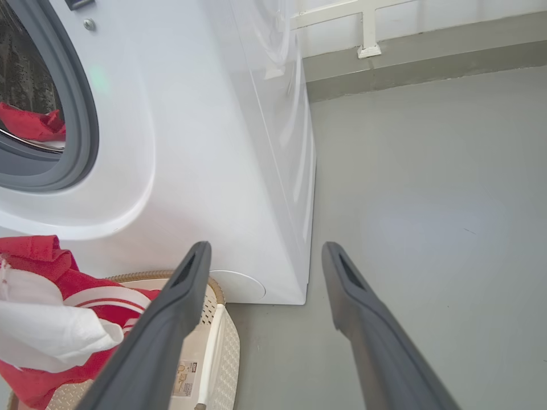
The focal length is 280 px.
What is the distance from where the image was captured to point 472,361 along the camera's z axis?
37.2 centimetres

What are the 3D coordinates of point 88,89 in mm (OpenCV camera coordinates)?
(-168, -105, 242)

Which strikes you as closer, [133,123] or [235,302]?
[133,123]

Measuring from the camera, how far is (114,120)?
263 mm

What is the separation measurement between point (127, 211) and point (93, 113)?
136 mm

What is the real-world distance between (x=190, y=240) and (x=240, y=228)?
8.0 centimetres

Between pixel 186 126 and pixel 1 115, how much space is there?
33.5cm

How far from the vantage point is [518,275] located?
434mm

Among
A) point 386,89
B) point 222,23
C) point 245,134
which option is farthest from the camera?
point 386,89

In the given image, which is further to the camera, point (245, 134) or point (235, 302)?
point (235, 302)

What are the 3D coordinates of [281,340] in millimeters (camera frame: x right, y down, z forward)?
(13, 216, 446)

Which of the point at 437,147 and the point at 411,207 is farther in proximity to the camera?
the point at 437,147

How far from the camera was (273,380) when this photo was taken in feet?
1.34

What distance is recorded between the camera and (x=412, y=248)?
510mm

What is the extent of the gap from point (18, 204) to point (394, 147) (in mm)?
773

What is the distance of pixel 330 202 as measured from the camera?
2.097ft

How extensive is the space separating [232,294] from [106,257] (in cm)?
20.9

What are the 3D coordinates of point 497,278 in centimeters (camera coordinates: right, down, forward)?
(34.1, 11.2, 43.9)

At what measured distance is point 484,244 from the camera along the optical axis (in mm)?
483

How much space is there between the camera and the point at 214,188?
0.28 meters

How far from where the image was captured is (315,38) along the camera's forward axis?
102.8 cm

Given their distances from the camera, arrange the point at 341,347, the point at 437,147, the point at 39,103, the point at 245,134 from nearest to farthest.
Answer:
the point at 245,134, the point at 341,347, the point at 39,103, the point at 437,147

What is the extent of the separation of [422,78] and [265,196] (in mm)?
895
